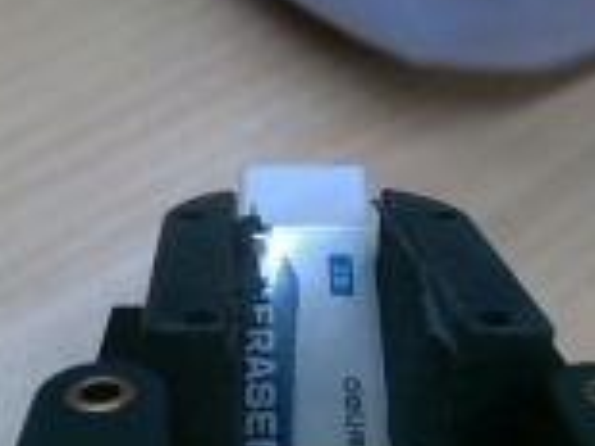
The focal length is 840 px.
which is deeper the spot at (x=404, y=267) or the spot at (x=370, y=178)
spot at (x=370, y=178)

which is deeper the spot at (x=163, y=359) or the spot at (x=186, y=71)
spot at (x=186, y=71)

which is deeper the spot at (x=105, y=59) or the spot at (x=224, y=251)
spot at (x=105, y=59)

